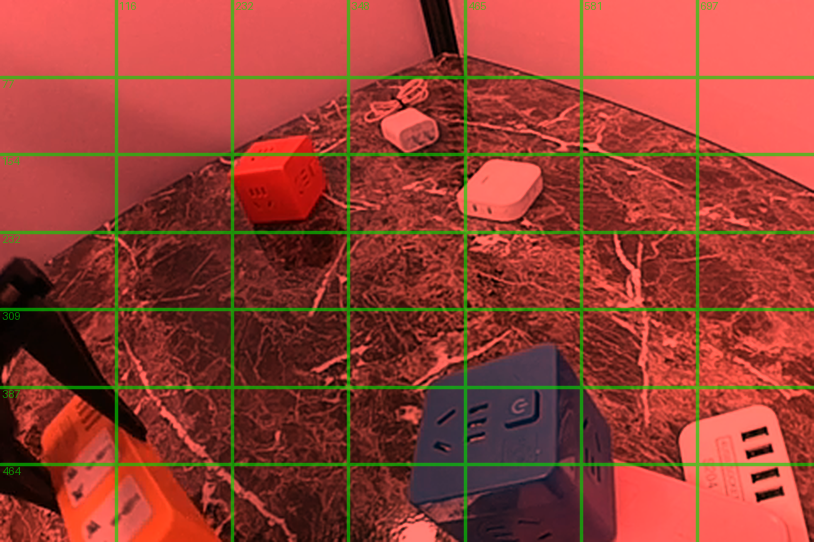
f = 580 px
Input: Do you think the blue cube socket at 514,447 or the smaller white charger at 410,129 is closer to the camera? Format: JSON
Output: {"value": "blue cube socket"}
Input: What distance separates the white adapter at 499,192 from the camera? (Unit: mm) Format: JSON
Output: {"value_mm": 437}
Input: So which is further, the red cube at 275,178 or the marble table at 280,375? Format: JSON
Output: {"value": "red cube"}
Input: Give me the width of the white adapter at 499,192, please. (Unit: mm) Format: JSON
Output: {"value_mm": 60}
